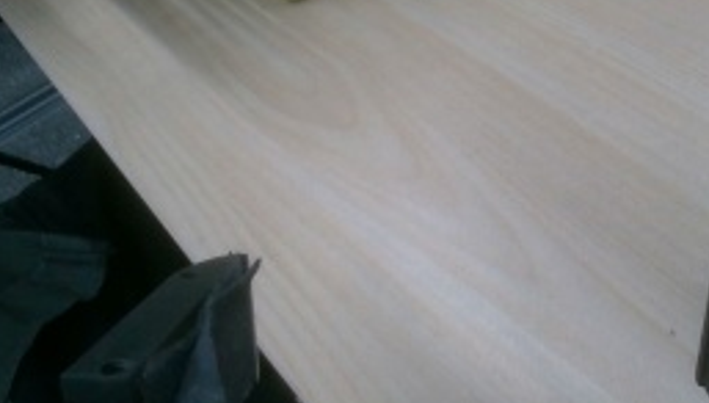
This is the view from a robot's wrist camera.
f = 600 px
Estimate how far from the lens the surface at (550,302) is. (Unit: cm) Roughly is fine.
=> about 14 centimeters
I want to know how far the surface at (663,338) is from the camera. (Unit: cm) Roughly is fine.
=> about 13 centimeters
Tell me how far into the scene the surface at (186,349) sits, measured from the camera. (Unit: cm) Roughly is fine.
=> about 7 centimeters
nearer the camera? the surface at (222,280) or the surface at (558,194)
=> the surface at (222,280)
